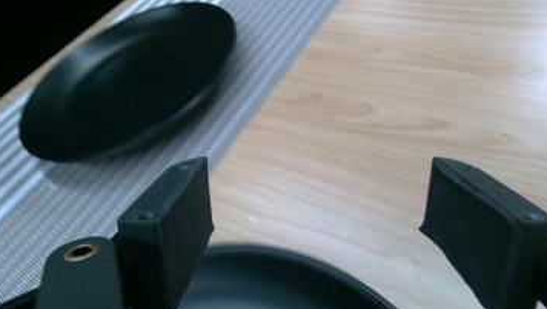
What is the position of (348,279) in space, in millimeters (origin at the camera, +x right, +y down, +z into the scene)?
(35, 58, 153)

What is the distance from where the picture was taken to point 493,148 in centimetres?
18.6

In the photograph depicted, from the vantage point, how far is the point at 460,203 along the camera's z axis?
0.078 meters

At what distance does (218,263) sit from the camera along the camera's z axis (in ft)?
0.574

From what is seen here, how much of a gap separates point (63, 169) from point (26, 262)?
8.0 centimetres

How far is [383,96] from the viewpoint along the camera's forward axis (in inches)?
9.27

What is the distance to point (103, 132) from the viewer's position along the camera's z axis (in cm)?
29.8

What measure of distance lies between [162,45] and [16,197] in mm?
192

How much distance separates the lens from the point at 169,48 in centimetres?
35.1

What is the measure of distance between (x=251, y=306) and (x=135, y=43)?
1.039 ft

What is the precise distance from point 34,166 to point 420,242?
12.62 inches

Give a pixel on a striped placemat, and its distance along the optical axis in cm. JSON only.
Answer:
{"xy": [13, 197], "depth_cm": 28.8}

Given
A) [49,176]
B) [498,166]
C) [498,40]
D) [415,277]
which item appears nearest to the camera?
[415,277]

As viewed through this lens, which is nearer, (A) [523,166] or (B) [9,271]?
(A) [523,166]

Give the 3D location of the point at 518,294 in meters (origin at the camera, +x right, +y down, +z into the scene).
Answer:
(0.050, 0.028, 0.064)

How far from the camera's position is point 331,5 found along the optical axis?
1.073ft

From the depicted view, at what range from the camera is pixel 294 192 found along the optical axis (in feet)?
0.685

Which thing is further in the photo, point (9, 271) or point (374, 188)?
point (9, 271)
